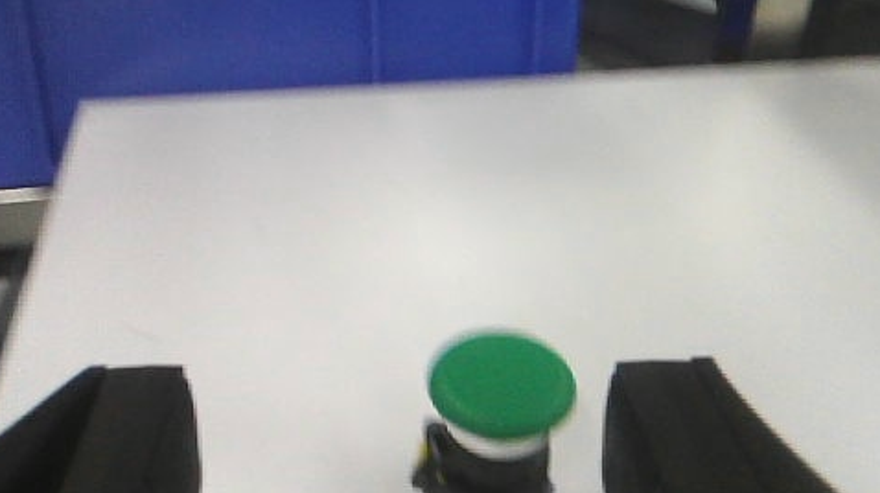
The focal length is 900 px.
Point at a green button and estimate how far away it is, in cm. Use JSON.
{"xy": [501, 387], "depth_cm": 21.9}
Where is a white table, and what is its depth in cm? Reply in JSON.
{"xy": [383, 197], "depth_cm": 43.2}
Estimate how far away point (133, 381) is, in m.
0.105
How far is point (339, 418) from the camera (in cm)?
30.6
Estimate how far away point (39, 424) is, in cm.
9.5
